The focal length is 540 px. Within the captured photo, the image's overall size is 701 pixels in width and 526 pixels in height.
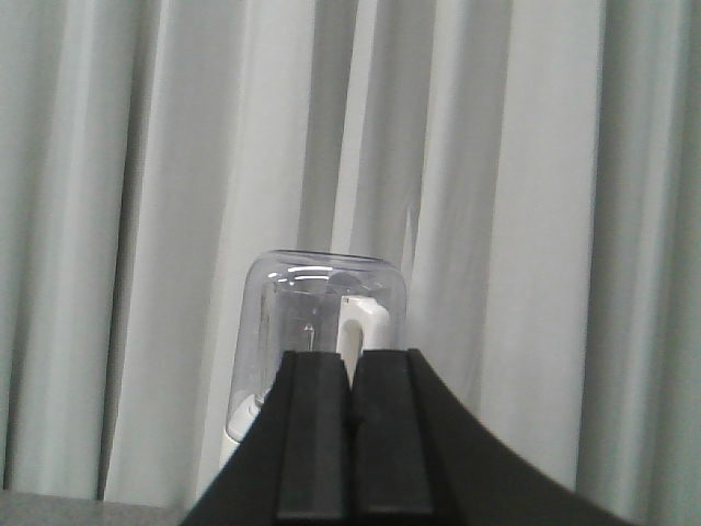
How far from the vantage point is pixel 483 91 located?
76.2 cm

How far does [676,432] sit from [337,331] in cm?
50.9

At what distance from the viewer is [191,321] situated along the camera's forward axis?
76.1 cm

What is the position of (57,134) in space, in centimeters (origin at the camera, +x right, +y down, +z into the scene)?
(-41.0, -15.5, 76.5)

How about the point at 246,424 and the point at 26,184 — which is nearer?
the point at 246,424

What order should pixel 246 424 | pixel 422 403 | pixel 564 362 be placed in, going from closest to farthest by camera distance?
pixel 422 403 < pixel 246 424 < pixel 564 362

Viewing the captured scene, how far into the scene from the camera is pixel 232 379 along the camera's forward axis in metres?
0.668

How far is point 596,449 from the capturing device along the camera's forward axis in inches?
29.58

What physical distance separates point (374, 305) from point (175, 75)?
42.4 centimetres

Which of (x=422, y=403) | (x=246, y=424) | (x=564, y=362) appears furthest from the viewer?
(x=564, y=362)

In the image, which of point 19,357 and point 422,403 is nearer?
point 422,403

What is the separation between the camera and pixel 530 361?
2.460 ft

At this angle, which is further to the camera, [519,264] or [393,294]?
[519,264]

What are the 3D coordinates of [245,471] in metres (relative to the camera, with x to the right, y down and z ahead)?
(-0.014, 0.031, 0.075)

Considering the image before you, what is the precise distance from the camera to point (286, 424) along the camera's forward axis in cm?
8.6

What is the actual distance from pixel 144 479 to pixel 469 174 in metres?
0.609

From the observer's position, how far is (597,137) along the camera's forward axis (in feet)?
2.423

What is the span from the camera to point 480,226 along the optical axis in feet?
2.524

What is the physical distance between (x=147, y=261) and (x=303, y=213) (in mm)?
220

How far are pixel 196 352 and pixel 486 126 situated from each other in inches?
20.25

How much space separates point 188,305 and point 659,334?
2.128 feet

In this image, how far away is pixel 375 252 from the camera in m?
0.768

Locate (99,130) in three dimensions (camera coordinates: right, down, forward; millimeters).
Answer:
(-340, -155, 740)
